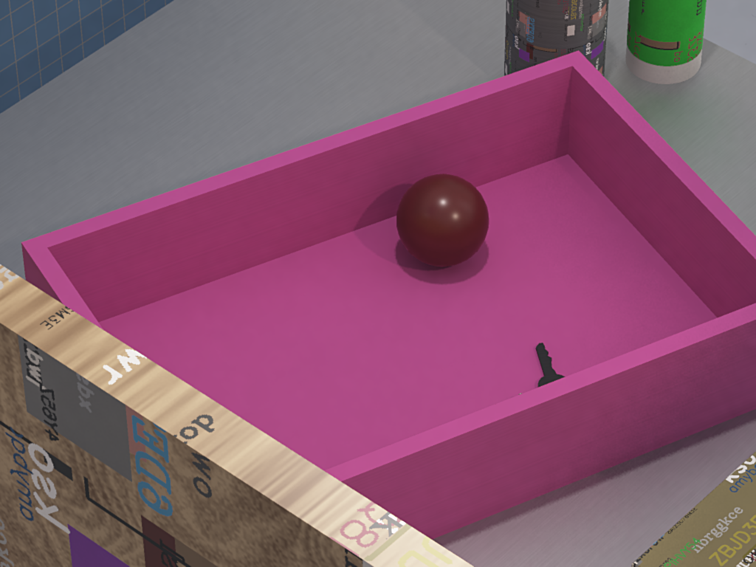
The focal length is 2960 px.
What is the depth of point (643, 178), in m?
1.813
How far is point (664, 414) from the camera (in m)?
1.692
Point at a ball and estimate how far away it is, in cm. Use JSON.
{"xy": [442, 220], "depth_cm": 178.1}
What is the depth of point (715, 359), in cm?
168.3
